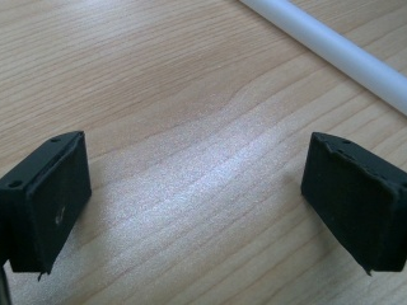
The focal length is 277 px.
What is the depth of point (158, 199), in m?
0.101
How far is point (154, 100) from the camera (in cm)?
11.9
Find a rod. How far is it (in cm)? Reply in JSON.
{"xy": [355, 62], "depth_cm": 12.3}
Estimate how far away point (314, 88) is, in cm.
12.3
